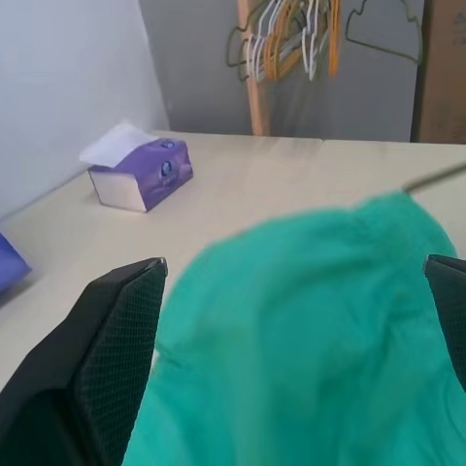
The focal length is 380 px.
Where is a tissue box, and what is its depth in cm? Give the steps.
Position in the image: (133, 184)
Endpoints: (98, 197), (188, 159)
Span in pixels = sqrt((188 - 98)^2 + (197 - 159)^2) = 98 px
Physical span ≈ 15.0 cm
Distance = focal length * physical span / span in pixels = 380 * 15.0 / 98 = 58.2 cm
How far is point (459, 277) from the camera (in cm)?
8.7
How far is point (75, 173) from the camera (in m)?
0.676
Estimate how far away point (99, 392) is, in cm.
6.4
